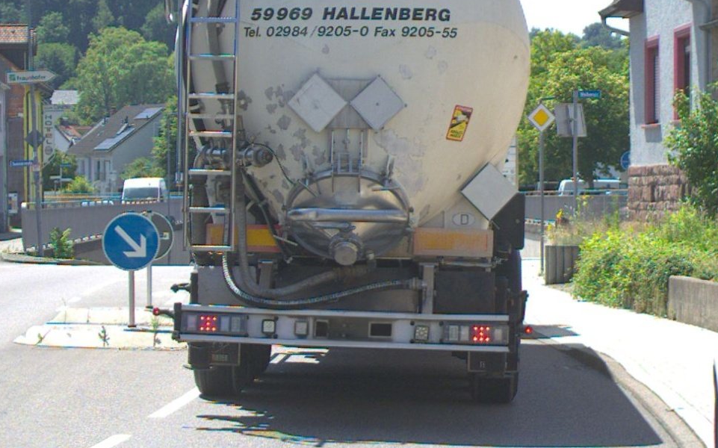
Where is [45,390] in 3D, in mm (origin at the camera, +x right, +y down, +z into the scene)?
(-2471, 1301, 20124)

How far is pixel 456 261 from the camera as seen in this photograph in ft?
58.3

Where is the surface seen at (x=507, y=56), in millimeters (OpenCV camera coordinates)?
(1006, -1126, 17361)

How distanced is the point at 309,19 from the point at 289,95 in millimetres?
525

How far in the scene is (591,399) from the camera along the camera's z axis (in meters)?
20.9

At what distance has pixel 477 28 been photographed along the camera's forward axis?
1725cm

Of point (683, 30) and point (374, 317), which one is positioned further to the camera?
point (683, 30)

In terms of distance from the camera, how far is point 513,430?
17.8 m

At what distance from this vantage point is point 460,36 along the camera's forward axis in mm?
17193

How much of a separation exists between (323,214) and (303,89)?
894 mm

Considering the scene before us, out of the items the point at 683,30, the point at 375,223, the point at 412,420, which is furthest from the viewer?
the point at 683,30

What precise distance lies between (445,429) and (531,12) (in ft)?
9.65

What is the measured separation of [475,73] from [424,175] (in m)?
0.77

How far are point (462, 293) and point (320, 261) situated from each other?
1.07 metres

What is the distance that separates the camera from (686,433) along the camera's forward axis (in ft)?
58.3

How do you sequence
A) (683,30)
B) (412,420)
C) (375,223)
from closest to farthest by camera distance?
(375,223), (412,420), (683,30)

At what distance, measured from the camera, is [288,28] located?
17.2 m

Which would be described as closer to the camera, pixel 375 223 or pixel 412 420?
pixel 375 223

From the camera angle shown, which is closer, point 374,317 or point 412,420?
point 374,317

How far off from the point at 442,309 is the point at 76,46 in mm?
51145

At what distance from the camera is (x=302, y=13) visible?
17.2 m

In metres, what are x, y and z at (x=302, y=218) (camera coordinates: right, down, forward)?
(-0.38, -0.04, 17.47)

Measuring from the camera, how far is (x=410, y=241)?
17.7 metres
